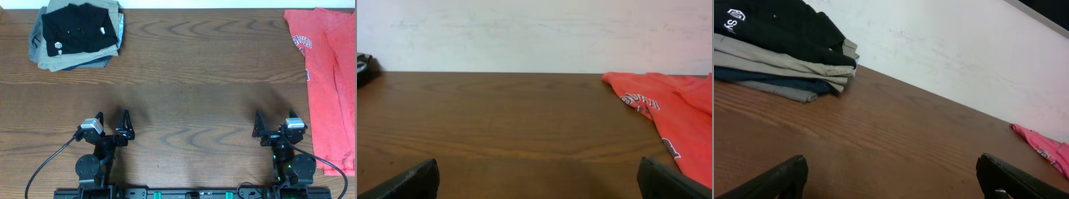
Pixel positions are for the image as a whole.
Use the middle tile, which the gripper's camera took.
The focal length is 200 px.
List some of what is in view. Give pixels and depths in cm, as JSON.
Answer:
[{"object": "white wall", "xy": [539, 26], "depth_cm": 55.2}, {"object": "clothes", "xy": [688, 119], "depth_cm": 38.8}]

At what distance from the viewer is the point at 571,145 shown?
13.64 inches

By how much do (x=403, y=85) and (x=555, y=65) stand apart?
1.414ft

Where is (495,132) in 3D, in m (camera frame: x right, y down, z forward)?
(-0.074, 0.062, 0.381)

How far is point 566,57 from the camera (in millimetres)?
587

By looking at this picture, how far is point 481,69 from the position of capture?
62.5 cm

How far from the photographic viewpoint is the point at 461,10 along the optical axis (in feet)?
1.793

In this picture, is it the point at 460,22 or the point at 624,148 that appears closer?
the point at 624,148

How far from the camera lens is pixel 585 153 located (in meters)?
0.329

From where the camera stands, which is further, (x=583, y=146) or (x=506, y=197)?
(x=583, y=146)

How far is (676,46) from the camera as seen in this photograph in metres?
0.547

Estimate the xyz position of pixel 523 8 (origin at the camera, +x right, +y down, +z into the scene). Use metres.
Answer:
(-0.028, -0.239, 0.533)

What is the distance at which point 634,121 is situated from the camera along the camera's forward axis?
39.9cm

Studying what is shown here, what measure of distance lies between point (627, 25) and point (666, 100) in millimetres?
223

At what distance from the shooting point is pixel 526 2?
20.70 inches

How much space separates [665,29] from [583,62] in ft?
0.748

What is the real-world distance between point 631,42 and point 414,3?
600 millimetres

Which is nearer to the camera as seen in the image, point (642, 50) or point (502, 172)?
point (502, 172)
